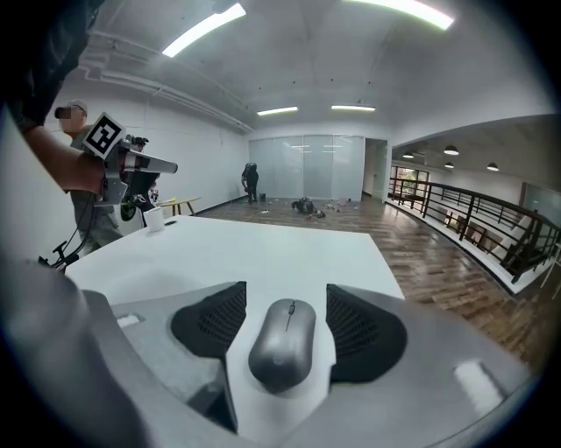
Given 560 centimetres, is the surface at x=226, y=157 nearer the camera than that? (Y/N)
Y

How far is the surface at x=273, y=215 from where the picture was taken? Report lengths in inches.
112.8 inches, roughly.

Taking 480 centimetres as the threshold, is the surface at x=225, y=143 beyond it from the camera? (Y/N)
N

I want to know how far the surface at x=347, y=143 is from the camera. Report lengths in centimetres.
I'd say 357.5 centimetres.

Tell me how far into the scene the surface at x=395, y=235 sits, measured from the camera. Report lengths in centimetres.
The camera is 177.9 centimetres from the surface at x=395, y=235.

